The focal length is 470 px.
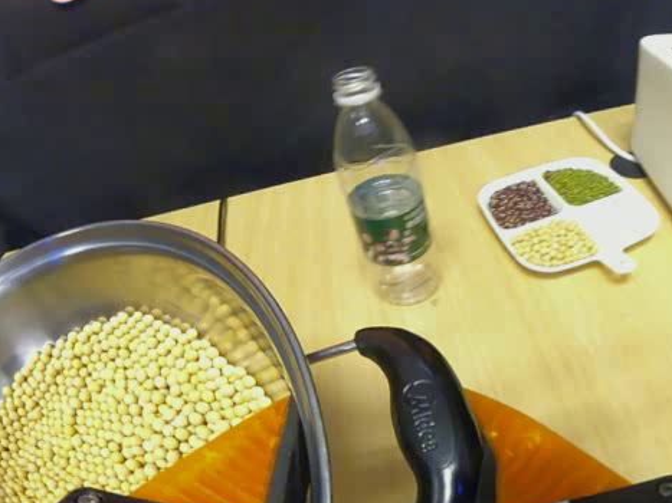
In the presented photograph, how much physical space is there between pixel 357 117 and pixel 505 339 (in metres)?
0.226

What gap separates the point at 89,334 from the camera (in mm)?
241

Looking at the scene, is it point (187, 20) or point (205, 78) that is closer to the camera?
point (187, 20)

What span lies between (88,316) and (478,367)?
0.276m

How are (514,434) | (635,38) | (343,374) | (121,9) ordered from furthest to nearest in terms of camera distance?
(635,38) → (121,9) → (343,374) → (514,434)

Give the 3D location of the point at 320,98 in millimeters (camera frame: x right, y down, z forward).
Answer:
(-24, -239, 606)

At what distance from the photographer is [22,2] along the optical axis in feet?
1.423

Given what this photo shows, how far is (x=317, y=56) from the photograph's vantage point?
0.563 m

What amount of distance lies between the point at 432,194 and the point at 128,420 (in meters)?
0.416

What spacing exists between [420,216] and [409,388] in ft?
0.778

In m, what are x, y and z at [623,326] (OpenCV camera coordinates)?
(0.227, 0.076, 0.314)

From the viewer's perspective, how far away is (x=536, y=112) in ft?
2.078

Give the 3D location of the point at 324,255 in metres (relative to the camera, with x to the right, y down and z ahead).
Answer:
(-0.012, 0.005, 0.486)

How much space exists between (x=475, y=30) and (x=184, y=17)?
15.52 inches

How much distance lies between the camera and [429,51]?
22.21 inches

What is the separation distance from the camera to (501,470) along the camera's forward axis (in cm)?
9.2

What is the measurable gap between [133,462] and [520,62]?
0.680m

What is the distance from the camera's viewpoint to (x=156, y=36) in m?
0.510

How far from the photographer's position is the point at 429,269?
387mm

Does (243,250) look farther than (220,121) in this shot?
No

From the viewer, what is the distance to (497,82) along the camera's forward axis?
598mm

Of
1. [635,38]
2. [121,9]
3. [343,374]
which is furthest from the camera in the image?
[635,38]

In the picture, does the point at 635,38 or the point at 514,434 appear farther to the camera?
the point at 635,38
